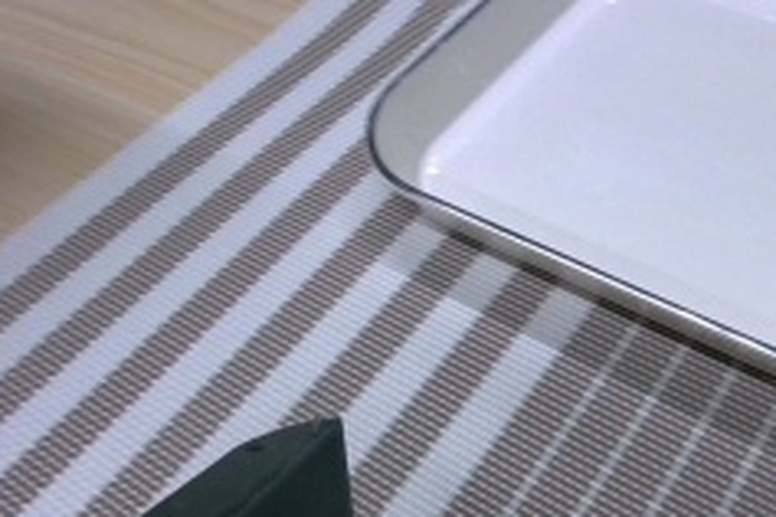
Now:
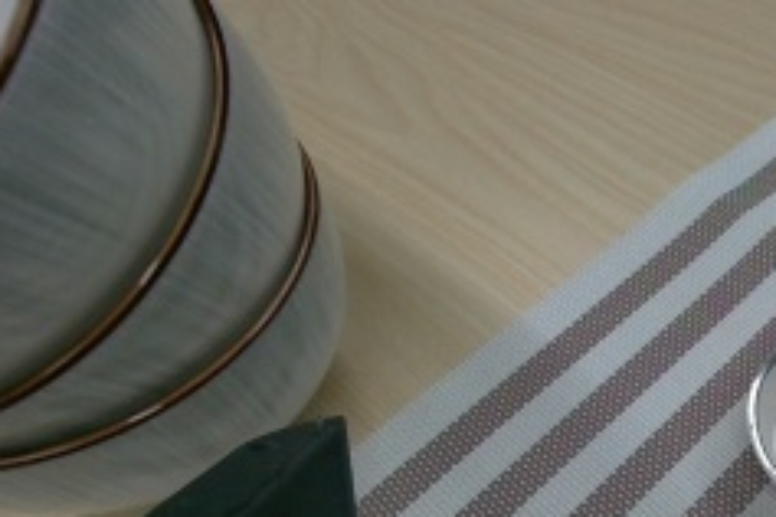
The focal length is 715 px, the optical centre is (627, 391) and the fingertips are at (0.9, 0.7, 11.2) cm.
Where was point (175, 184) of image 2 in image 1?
out of view
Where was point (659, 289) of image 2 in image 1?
[312, 71]
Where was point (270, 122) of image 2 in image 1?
out of view
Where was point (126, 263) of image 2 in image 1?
out of view
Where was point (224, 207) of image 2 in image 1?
out of view
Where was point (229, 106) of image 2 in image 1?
out of view
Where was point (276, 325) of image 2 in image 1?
out of view
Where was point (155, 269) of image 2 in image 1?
out of view
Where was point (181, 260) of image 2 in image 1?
out of view
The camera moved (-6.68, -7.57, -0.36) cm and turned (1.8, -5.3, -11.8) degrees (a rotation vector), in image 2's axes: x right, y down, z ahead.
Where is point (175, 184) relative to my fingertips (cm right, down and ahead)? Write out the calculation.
Match in image 1: out of view, so can't triangulate
Depth by eye ≈ 12.3 cm
Right of the camera = (x - centre x) * depth / focal length = (175 - 627) * 12.3 / 715 = -7.8 cm
Down from the camera = (y - centre y) * depth / focal length = (184 - 391) * 12.3 / 715 = -3.6 cm
From the fingertips = (right, down, depth) - fingertips = (-7.8, -3.6, 12.3) - (0.9, 0.7, 11.2) = (-8.7, -4.3, 1.1) cm
Between the fingers? no
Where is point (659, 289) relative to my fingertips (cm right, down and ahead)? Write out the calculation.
Match in image 1: (312, 71)
Lens distortion: small
Without the rotation = (312, 71) rotated by (-1.8, 5.3, 11.8) degrees = (457, 59)
Shift in y = 59 - 289 = -230 px
Pixels from centre = 59 - 391 = -332 px
Depth = (focal length * move down - pixels from centre * move ahead) / shift = (715 * (-7.57) - (-332) * (-0.36)) / (-230) = (-5412.55 - 119.52) / (-230) = -5532.07 / (-230) = 24.1 cm
Right of the camera = (x - centre x) * depth / focal length = (659 - 627) * 24.1 / 715 = 1.1 cm
Down from the camera = (y - centre y) * depth / focal length = (289 - 391) * 24.1 / 715 = -3.4 cm
From the fingertips = (right, down, depth) - fingertips = (1.1, -3.4, 24.1) - (0.9, 0.7, 11.2) = (0.2, -4.1, 12.9) cm
Between the fingers? no
